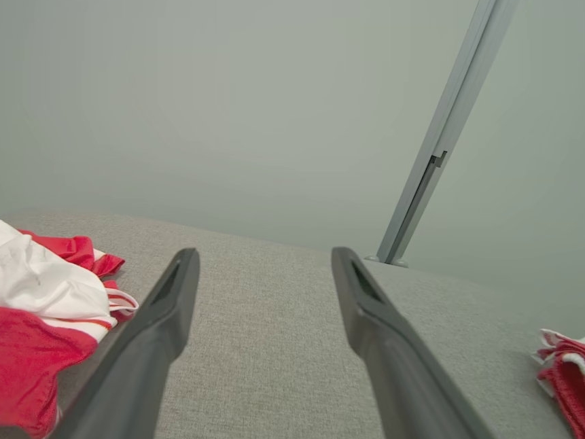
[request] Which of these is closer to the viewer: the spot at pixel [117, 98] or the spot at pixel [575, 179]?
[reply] the spot at pixel [117, 98]
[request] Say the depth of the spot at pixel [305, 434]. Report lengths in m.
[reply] 0.213 m
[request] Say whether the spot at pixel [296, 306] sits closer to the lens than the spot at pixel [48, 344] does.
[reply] no
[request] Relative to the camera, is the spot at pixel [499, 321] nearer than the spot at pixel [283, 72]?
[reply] yes
